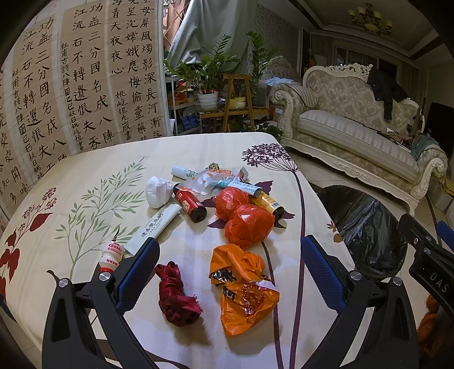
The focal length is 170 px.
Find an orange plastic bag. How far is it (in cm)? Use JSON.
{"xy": [244, 287], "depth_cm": 12.3}
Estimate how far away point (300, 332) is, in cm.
11.0
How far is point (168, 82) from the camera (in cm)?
111.1
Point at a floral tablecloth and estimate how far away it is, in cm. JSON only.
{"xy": [85, 170], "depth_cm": 33.6}
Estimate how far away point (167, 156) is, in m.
0.367
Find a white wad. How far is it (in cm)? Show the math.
Pixel: (157, 192)
Endpoints: (154, 208), (162, 177)
Span in pixels = √((162 - 154)² + (208 - 177)²) = 32 px
Physical span ≈ 4.4 cm
Distance from the camera = focal length × physical span / span in pixels = 170 × 4.4 / 32 = 23.4 cm
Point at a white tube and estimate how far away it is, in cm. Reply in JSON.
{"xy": [159, 224], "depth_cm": 20.1}
